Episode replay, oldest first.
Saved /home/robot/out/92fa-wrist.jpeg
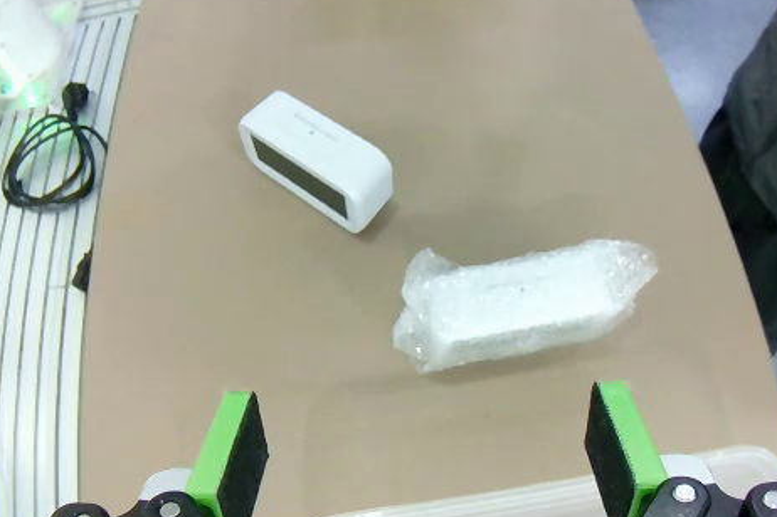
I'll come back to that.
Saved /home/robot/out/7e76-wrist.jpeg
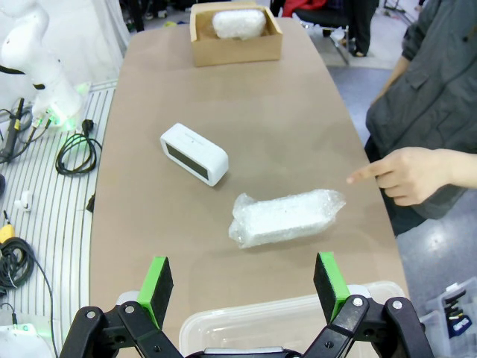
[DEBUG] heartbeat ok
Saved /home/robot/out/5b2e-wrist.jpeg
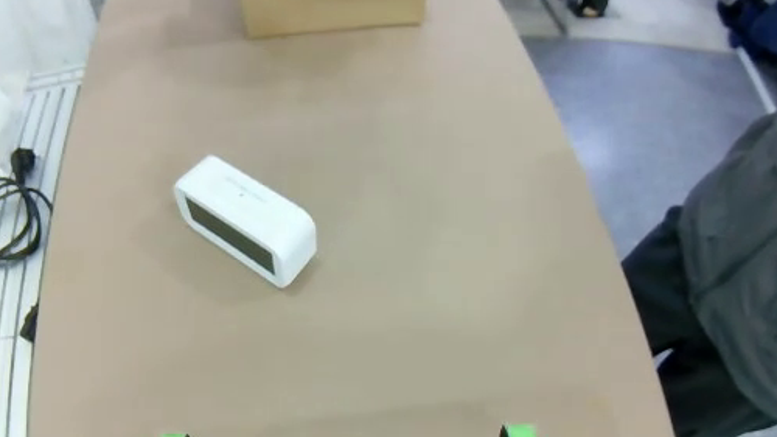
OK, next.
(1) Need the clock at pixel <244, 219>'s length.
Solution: roughly 140 millimeters
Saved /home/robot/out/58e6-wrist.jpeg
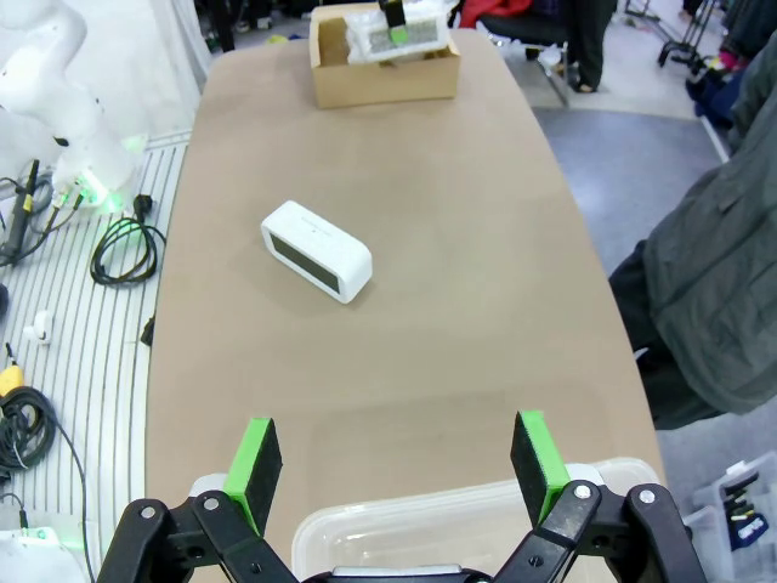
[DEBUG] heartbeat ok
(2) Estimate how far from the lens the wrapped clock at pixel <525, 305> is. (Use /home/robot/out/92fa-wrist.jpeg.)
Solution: roughly 418 millimeters
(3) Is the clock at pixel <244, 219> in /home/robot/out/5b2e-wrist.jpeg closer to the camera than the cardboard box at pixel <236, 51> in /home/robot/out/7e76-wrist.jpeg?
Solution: yep
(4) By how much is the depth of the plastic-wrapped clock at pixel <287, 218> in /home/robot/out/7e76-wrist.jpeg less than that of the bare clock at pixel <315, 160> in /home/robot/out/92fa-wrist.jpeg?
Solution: 63 millimeters
